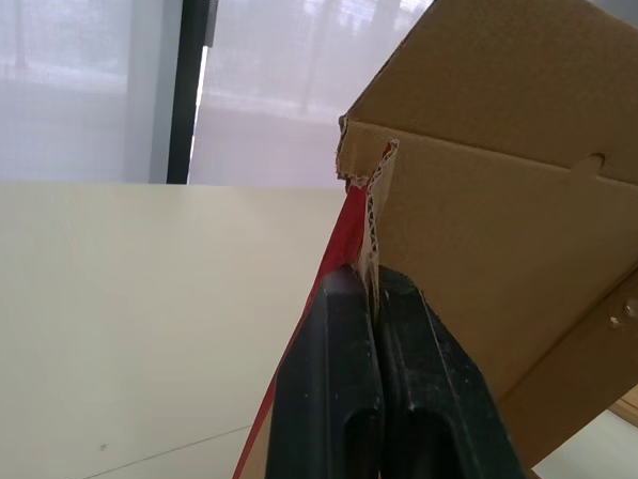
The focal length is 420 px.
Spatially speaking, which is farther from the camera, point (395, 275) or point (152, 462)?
point (152, 462)

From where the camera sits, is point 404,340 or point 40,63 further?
point 40,63

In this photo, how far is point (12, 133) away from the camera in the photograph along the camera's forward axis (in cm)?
66.8

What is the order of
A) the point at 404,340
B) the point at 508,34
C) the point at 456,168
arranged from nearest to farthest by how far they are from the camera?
the point at 404,340
the point at 508,34
the point at 456,168

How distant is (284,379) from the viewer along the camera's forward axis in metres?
0.06

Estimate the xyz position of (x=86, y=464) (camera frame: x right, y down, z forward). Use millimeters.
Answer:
(-125, 121, 224)

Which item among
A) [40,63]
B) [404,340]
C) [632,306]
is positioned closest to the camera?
[404,340]

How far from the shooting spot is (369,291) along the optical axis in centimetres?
7.6

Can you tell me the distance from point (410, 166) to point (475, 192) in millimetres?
28

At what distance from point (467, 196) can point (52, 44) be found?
73.7cm

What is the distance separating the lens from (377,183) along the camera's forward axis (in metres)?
0.09

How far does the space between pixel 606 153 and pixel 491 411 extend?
118 mm

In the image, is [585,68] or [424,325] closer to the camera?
[424,325]

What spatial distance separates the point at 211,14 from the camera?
0.68 m

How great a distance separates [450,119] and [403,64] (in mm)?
21

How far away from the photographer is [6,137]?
0.67 meters

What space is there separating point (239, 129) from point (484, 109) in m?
0.78

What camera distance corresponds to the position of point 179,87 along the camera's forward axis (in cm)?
73.9

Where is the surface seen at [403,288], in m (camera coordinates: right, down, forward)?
(0.015, 0.009, 0.077)

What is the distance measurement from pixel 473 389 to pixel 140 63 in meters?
0.78

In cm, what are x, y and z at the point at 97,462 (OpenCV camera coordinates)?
(-12.0, 12.1, 22.6)

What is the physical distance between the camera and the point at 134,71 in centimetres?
69.9

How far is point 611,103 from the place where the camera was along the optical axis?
0.383ft
